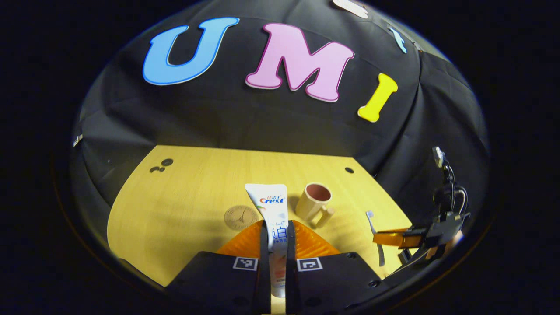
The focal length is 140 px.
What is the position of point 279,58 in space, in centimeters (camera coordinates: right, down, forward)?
(-0.2, -36.7, 33.5)

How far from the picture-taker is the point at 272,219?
0.116m

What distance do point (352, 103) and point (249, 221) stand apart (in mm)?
633

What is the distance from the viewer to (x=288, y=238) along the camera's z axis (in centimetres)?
9.4

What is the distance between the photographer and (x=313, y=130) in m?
0.575

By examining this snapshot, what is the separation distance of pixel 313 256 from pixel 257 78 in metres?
0.486

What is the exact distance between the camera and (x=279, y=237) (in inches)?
4.08

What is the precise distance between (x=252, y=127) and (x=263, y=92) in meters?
0.160

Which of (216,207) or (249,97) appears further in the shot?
(249,97)

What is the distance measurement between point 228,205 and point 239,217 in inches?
2.03

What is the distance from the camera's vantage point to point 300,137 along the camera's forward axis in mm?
591

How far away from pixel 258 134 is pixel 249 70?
0.937ft

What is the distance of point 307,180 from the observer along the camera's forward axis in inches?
20.14

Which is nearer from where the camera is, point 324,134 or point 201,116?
point 201,116

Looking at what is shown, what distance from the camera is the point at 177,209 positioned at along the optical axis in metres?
0.282

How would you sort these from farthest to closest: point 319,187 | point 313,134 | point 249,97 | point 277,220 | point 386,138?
point 386,138
point 313,134
point 249,97
point 319,187
point 277,220

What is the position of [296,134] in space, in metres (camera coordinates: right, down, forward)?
(0.070, -0.123, 0.577)

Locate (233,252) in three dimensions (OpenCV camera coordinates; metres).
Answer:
(-0.031, 0.069, 0.069)

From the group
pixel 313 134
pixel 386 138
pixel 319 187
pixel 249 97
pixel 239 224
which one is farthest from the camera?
pixel 386 138

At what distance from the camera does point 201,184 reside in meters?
0.388

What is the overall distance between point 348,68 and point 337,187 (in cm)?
53.4

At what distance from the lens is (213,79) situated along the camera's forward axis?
13.29 inches
